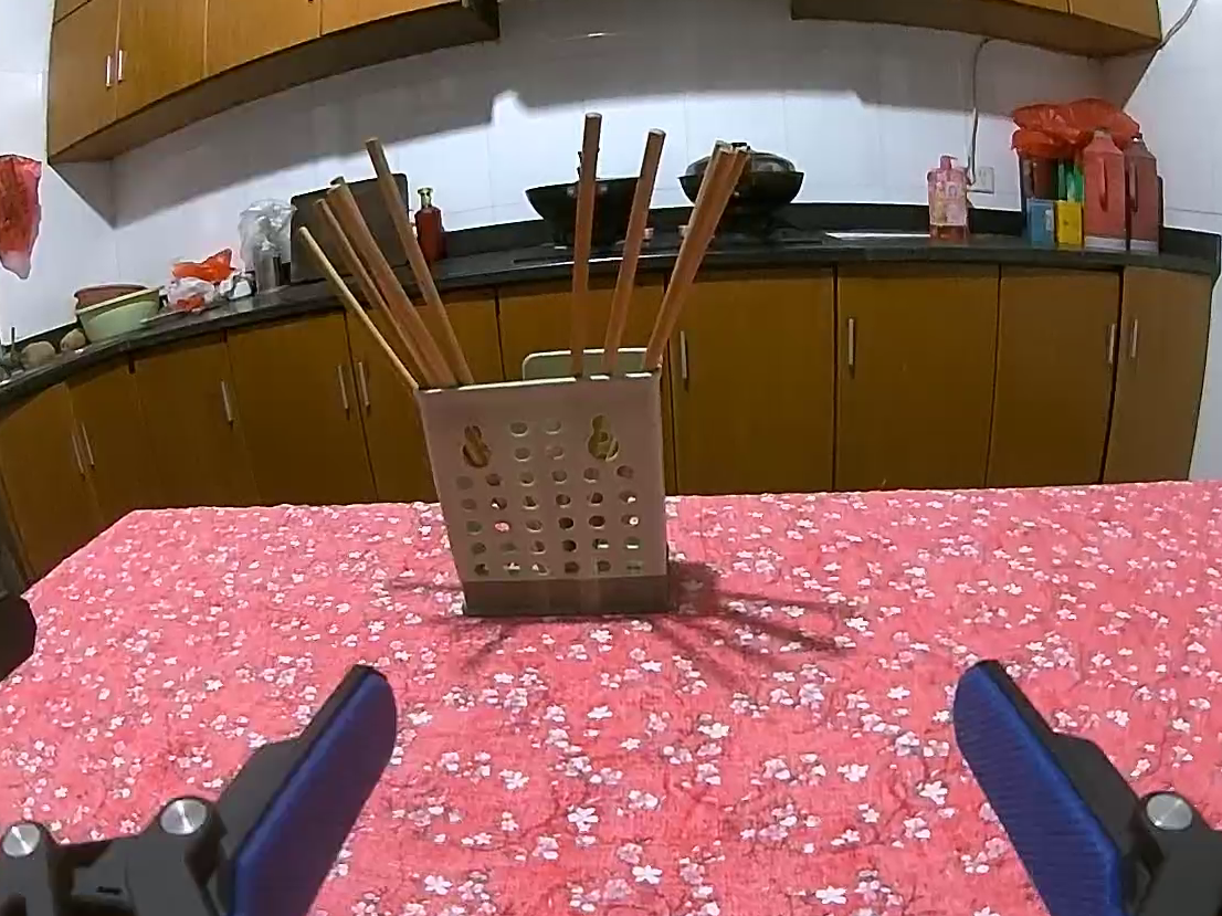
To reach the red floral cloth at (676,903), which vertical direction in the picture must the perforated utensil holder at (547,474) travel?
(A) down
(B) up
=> (A) down
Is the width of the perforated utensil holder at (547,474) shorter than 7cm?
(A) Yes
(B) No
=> (B) No
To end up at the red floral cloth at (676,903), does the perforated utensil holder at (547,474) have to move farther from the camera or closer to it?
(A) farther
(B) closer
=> (B) closer
